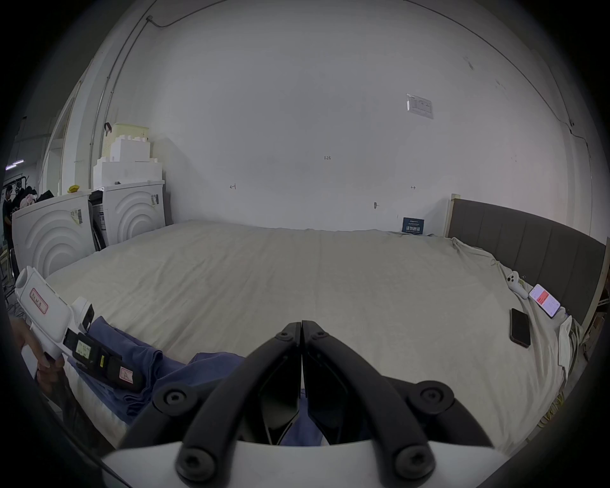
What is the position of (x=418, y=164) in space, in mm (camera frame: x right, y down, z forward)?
(772, -550, 1004)

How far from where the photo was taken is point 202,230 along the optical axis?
3.053 ft

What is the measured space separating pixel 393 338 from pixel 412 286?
8.96 inches

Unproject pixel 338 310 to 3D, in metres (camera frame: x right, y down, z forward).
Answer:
(0.073, 0.142, 0.371)

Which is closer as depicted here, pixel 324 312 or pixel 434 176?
pixel 324 312

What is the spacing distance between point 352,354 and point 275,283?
0.410 metres

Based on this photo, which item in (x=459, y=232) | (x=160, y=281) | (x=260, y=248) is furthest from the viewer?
(x=459, y=232)

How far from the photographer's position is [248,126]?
101.6 centimetres

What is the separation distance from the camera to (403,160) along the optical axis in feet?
3.311

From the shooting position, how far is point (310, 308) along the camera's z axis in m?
0.373

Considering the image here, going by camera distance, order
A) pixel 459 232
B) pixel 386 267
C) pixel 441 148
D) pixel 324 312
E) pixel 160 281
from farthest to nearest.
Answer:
pixel 441 148
pixel 459 232
pixel 386 267
pixel 160 281
pixel 324 312

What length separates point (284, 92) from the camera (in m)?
0.926

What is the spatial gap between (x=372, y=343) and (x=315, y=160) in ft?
3.466

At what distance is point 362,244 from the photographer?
0.817 m

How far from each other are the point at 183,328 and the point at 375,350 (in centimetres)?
35.3

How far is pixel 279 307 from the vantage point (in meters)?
0.370

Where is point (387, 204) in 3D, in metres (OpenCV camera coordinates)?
(0.543, -0.264, 1.107)

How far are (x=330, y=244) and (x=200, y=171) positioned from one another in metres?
1.084

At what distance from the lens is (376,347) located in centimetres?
27.0

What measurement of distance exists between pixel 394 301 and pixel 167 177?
1707mm

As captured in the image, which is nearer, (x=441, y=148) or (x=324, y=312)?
(x=324, y=312)

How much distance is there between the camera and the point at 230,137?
1.043 m
